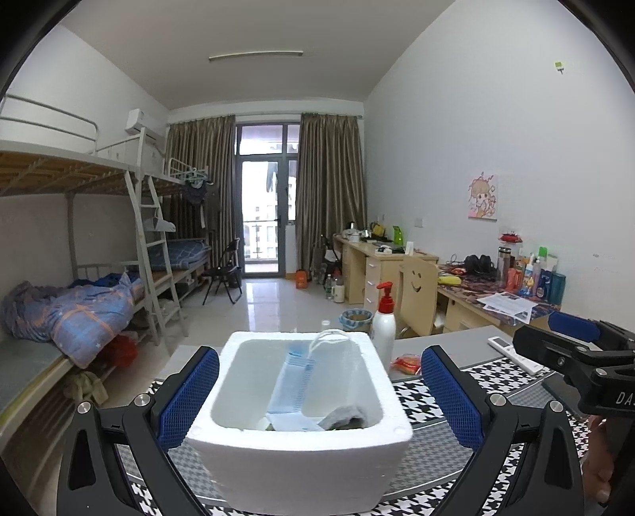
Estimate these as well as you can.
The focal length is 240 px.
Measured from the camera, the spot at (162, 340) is 73 in away.
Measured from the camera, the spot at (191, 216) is 135 in away.
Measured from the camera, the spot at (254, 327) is 90 in away.
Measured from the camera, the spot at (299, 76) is 104 in away.
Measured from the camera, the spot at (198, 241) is 132 in away.
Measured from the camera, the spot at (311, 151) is 138 in away.
